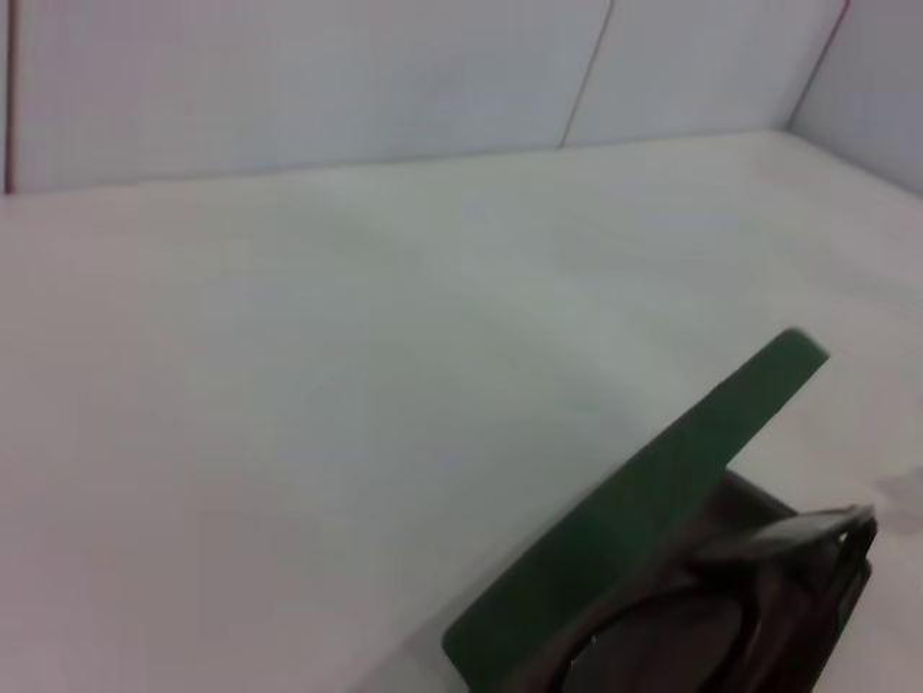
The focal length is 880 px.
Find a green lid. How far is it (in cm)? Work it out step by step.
Pixel: (658, 490)
Endpoints: (609, 478), (662, 537)
Apparent span = sqrt((662 - 609)^2 + (537 - 478)^2) = 79 px
Physical span: about 1.6 cm
Depth = focal length * physical span / apparent span = 880 * 1.6 / 79 = 17.8 cm
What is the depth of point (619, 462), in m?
0.343
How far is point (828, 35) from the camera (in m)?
0.859
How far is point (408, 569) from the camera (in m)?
0.266
